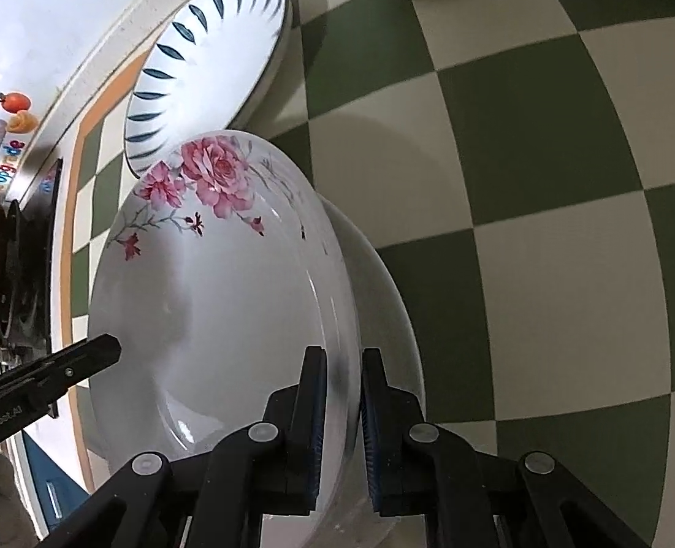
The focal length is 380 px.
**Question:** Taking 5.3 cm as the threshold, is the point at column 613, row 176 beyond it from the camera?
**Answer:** Yes.

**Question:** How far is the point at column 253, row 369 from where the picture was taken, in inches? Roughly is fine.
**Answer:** About 6 in.

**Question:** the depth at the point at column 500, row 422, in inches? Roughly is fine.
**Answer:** About 5 in.

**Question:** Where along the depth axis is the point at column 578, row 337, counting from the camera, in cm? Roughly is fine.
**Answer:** About 12 cm.

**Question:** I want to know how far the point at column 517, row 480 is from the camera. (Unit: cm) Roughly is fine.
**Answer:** About 6 cm.

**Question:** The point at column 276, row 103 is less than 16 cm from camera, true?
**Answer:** No.

